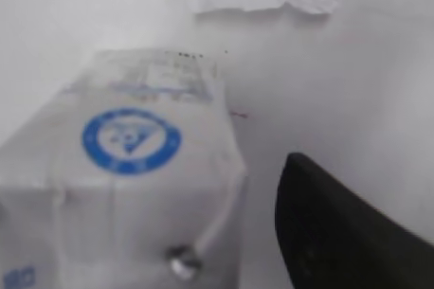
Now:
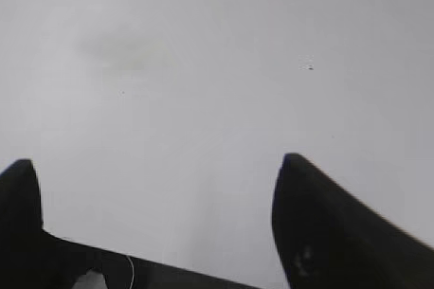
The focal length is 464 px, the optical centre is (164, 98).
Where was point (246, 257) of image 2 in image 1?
out of view
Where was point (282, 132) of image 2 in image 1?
out of view
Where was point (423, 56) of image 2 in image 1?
out of view
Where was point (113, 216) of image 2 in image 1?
out of view
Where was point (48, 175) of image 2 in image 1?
out of view
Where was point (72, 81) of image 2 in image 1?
out of view
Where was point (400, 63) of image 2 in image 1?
out of view
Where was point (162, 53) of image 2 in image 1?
out of view
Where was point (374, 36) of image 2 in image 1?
out of view
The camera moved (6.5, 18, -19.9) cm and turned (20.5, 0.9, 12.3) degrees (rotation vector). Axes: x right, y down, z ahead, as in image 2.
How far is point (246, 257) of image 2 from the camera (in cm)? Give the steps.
Match in image 1: out of view, so can't triangulate
Estimated depth ≈ 30.8 cm
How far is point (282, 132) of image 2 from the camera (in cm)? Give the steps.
Match in image 1: out of view, so can't triangulate
Estimated depth ≈ 31.9 cm
